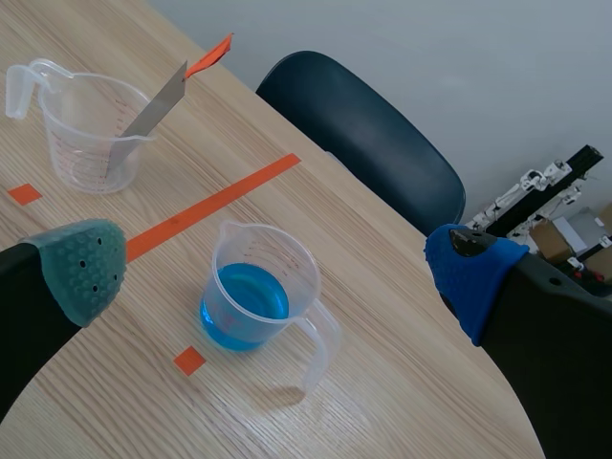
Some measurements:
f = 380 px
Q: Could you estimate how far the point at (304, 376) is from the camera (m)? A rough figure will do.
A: The point at (304, 376) sits about 0.35 m away.
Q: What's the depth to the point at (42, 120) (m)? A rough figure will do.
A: Somewhere near 0.40 m.
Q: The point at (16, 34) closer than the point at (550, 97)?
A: yes
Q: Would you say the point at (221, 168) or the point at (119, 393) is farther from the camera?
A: The point at (221, 168) is more distant.
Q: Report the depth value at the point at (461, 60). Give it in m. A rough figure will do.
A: Its depth is about 1.24 m.
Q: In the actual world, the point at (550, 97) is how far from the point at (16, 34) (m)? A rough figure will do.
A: Approximately 1.54 m.
